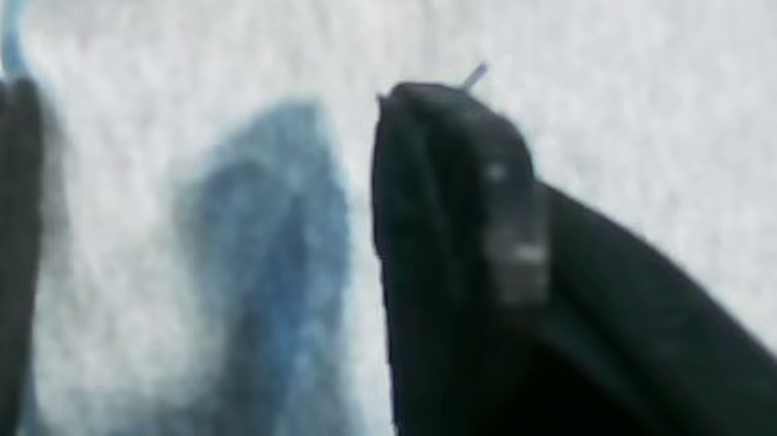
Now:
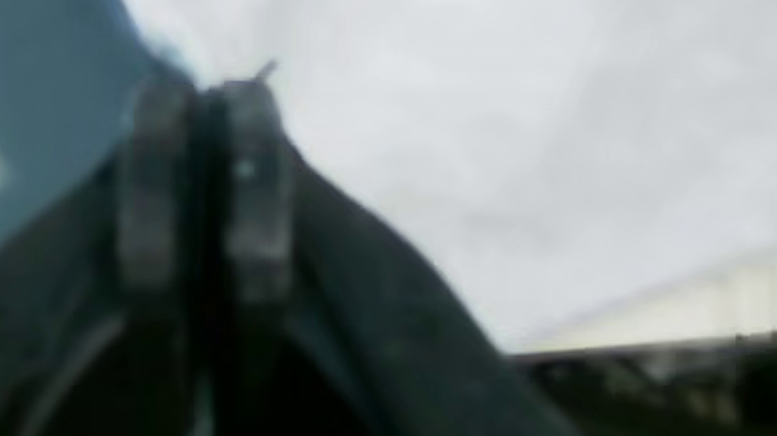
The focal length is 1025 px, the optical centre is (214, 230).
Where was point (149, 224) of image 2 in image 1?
on the gripper
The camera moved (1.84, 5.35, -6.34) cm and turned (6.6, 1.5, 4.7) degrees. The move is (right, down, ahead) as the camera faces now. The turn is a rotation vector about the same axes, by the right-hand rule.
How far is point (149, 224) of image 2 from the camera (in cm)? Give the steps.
Match in image 1: it moves with the camera, so can't triangulate
Depth ≈ 9.0 cm
